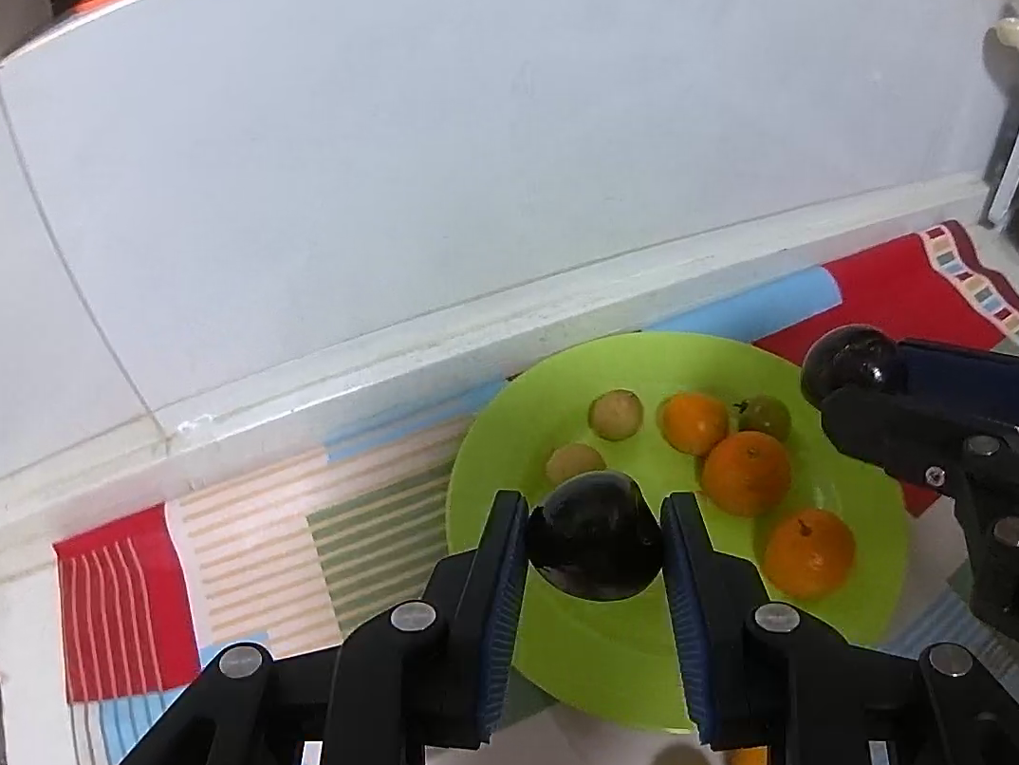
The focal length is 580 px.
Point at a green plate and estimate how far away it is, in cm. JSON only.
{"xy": [602, 656], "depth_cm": 21.1}
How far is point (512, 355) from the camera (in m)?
0.31
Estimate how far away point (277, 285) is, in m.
0.23
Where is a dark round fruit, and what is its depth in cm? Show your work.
Position in the image: (598, 540)
Edges: (540, 572), (650, 510)
Size in pixels = √((650 − 540)² + (572 − 510)²) = 126 px
True size ≈ 2.5 cm
Depth = focal length × true size ÷ size in pixels = 580 × 2.5 ÷ 126 = 11.5 cm
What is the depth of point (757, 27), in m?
0.26
